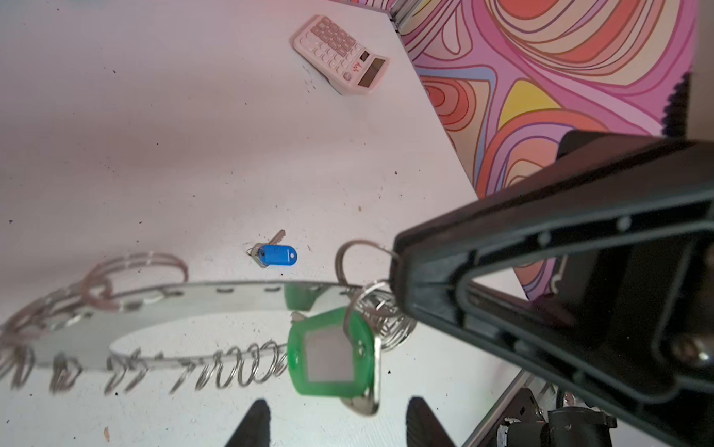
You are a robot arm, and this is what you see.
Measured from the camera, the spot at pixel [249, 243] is 0.38 meters away.
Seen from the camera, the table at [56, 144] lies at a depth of 0.30 meters.
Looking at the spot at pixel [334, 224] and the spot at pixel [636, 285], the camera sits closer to the spot at pixel [636, 285].
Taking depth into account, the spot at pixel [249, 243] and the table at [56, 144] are 0.19 meters apart.
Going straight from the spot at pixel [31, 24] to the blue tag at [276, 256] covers 0.32 meters.
